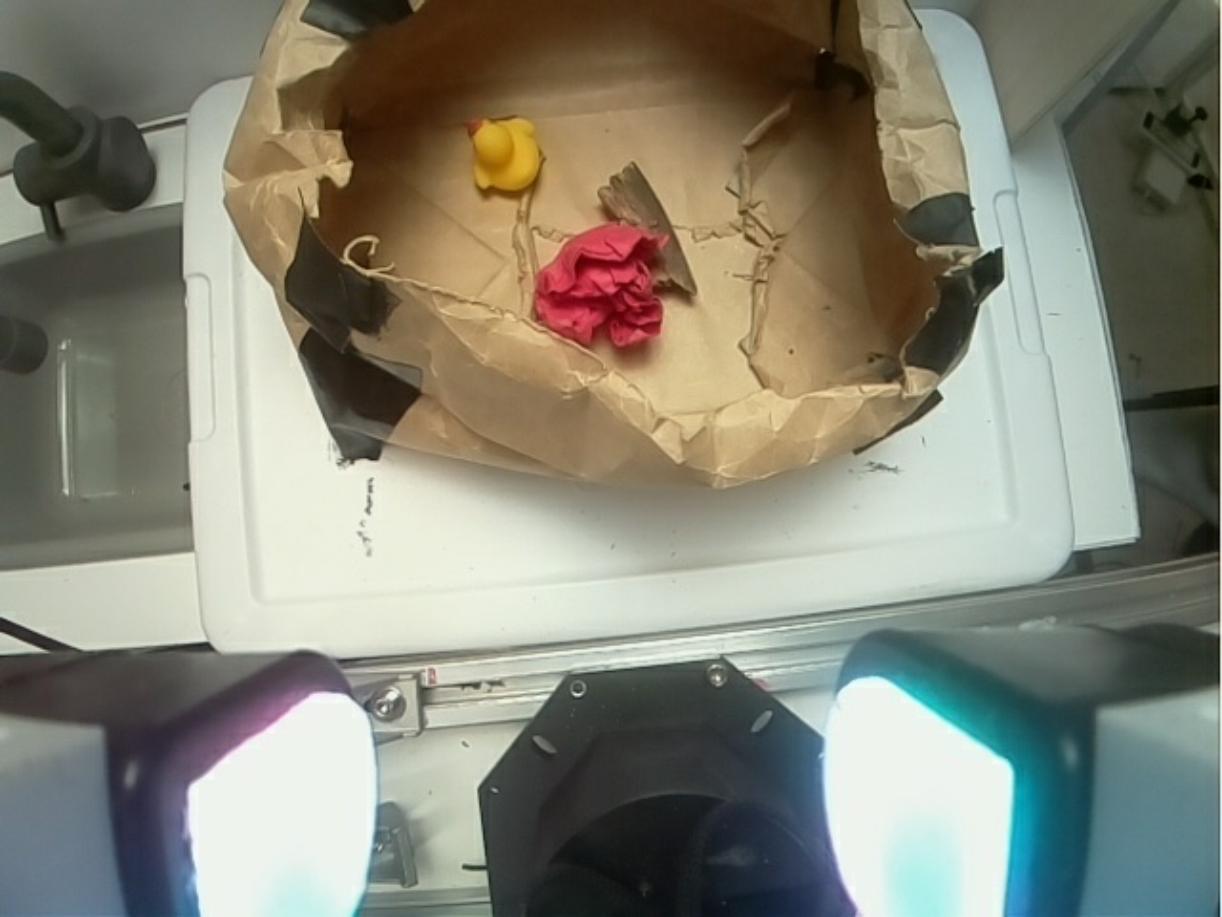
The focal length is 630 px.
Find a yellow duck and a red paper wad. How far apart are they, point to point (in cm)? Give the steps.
Yellow duck: at (503, 155), depth ≈ 28.5 cm
Red paper wad: at (602, 285), depth ≈ 25.5 cm
Difference across the image ≈ 8.2 cm
Depth difference = 28.5 - 25.5 = 3.0 cm
Total distance = sqrt(difference across the image^2 + depth difference^2) = sqrt(8.2^2 + 3.0^2) = 8.7 cm
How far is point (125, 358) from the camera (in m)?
0.309
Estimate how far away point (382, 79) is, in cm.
28.9
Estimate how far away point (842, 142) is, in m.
0.293
